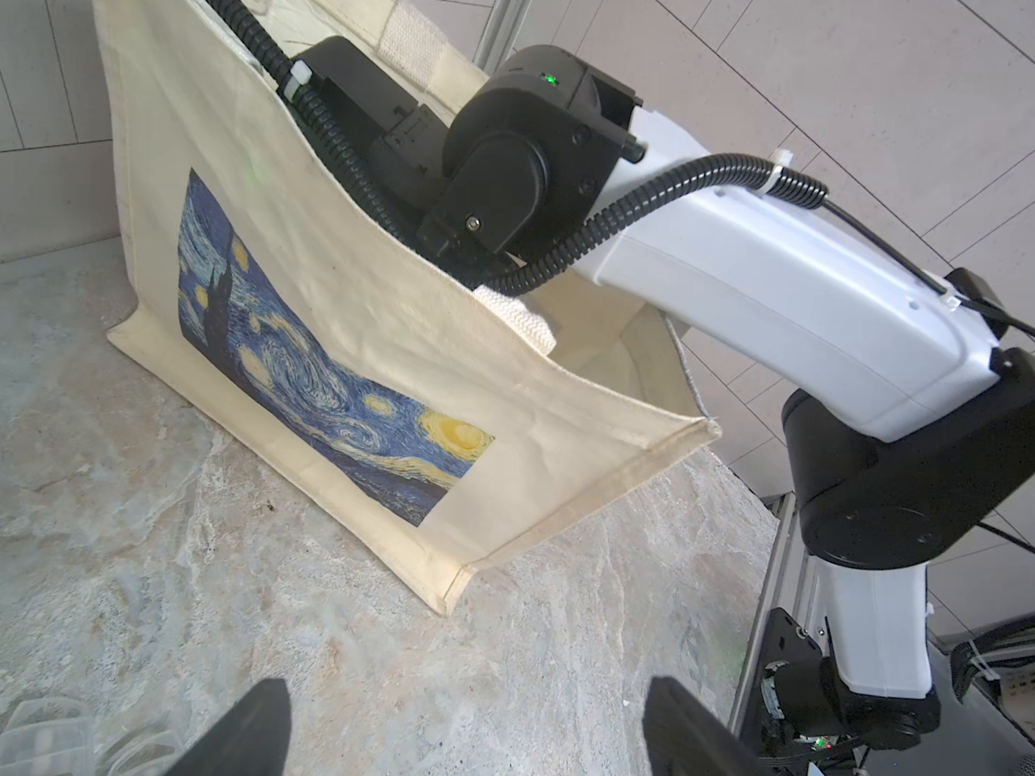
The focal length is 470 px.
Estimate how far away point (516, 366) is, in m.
0.20
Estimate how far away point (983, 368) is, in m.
0.20
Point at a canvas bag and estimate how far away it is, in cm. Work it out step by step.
Pixel: (459, 443)
Endpoints: (111, 100), (601, 506)
Apparent size = √((601 - 111)² + (506 - 100)²) = 636 px
Actual size ≈ 33.4 cm
Depth = focal length · actual size / apparent size = 470 · 33.4 / 636 = 24.7 cm
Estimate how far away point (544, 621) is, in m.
0.43
